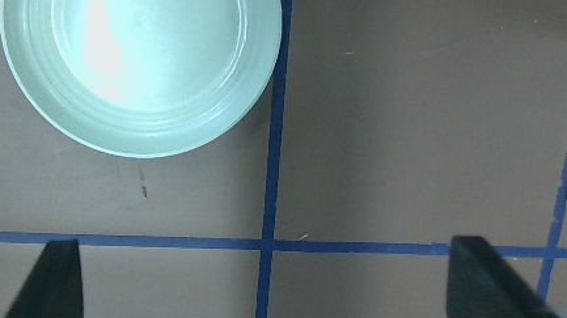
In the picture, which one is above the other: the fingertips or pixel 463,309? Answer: the fingertips
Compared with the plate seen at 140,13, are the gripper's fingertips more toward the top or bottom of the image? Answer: bottom
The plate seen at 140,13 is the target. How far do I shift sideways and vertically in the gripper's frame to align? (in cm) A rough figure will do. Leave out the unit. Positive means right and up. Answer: (-8, 4)
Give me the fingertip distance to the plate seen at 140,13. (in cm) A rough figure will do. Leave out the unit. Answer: 31
